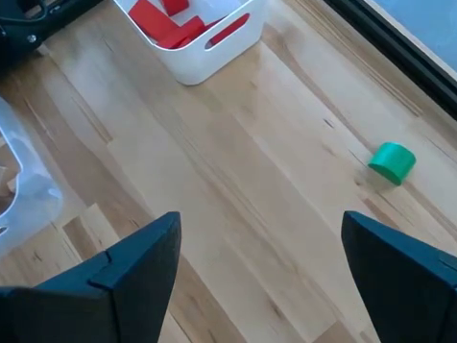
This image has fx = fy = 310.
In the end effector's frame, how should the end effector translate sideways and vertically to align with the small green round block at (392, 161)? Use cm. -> 14.7 cm to the right / 4.7 cm down.
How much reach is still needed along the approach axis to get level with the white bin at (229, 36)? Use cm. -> 25.9 cm.
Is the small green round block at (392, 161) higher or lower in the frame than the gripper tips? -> Higher.
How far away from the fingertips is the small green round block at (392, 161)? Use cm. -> 25.5 cm.
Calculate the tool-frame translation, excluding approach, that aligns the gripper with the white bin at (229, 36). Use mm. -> 18 mm to the left / 73 mm up.
